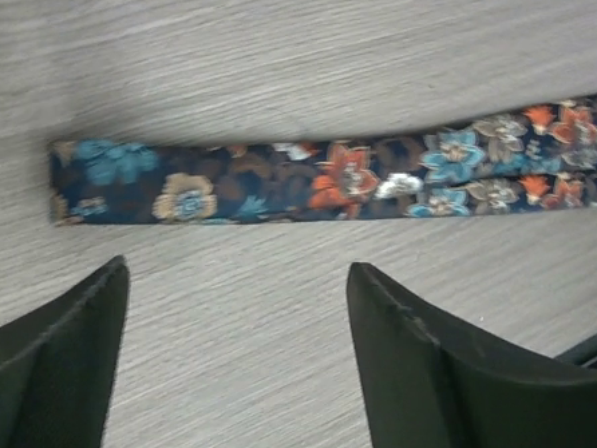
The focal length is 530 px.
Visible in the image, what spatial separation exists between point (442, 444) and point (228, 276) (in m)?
0.170

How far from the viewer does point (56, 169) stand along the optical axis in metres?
0.188

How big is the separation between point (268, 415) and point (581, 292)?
0.780 ft

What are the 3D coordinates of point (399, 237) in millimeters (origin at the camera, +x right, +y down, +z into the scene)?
(53, 7, 287)

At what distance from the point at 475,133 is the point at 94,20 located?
0.197 meters

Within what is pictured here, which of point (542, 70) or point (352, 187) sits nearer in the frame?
point (352, 187)

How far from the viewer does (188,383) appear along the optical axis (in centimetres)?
24.8

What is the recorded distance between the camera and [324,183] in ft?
0.771

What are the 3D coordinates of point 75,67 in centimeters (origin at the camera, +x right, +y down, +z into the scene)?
(-8.5, -6.0, 19.1)

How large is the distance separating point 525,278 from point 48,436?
319mm

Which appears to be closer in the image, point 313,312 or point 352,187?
point 352,187

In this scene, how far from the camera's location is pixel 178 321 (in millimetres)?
238

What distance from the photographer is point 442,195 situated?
0.906 feet

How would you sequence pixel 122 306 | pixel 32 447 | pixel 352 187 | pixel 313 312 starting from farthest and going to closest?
pixel 313 312 → pixel 352 187 → pixel 122 306 → pixel 32 447

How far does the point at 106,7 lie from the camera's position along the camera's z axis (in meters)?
0.191

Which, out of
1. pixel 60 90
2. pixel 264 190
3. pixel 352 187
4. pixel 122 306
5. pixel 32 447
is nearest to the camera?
pixel 32 447

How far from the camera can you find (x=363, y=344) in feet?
0.431

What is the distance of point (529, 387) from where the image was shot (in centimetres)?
5.9

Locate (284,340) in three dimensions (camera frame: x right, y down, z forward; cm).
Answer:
(-0.8, 5.9, 26.8)

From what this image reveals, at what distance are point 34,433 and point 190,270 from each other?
158 mm

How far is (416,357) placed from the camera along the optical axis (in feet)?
0.307

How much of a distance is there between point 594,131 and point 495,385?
1.006ft

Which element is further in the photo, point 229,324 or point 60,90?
point 229,324
